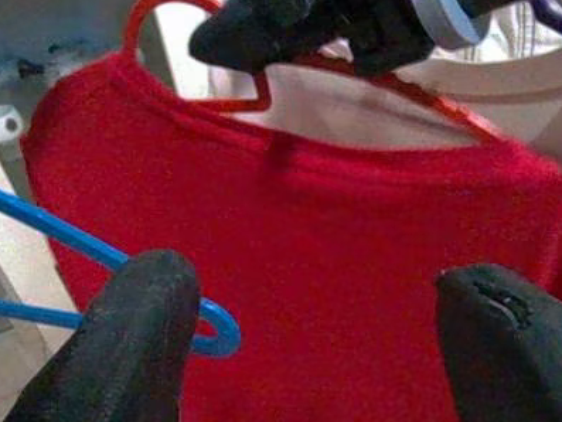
What's the distance from my viewpoint to the surface at 473,163? Measure in inches. A rough figure will do. 9 in.
Need to know the nearer one: the surface at 462,281 or the surface at 470,184. The surface at 462,281.
Estimate the distance that separates the surface at 470,184 and the surface at 20,275. Measure in inches. A rough figure will do. 28 in.
